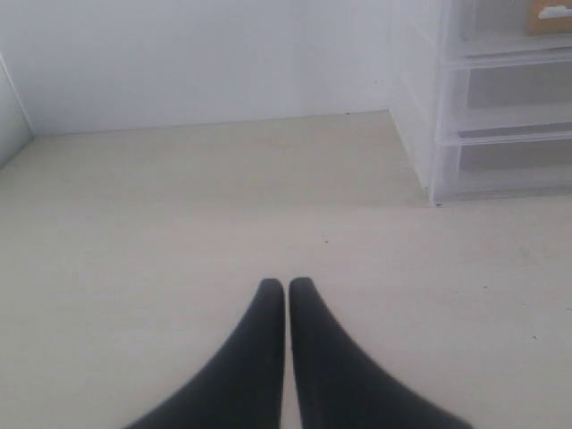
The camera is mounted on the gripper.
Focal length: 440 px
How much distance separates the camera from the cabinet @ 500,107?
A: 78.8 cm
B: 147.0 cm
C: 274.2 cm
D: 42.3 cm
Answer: D
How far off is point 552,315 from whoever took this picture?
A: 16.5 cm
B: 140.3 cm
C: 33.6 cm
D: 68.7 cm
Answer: C
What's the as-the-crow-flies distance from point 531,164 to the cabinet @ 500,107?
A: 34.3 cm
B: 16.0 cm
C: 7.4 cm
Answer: C
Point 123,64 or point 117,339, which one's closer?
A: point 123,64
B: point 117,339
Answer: B
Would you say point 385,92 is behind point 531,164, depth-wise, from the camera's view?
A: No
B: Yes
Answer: B
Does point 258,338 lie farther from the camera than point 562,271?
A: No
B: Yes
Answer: A
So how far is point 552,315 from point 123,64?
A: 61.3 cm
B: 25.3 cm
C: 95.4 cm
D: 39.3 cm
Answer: A
